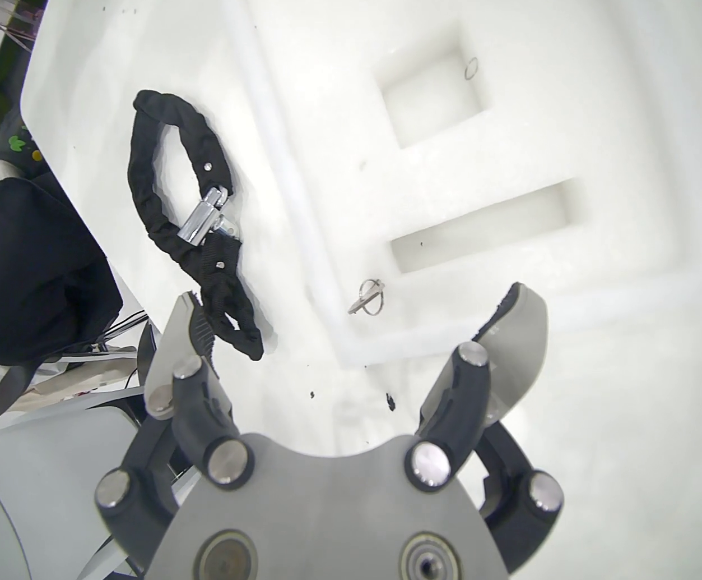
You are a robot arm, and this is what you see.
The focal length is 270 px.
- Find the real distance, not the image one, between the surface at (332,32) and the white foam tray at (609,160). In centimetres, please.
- Around 16.5 centimetres
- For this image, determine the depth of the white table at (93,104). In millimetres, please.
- Around 271 millimetres
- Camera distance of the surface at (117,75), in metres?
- Around 0.250 metres
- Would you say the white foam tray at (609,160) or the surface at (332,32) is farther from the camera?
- The surface at (332,32)
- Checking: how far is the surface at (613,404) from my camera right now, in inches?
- Around 6.6 inches
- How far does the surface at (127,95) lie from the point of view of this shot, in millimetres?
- Around 251 millimetres
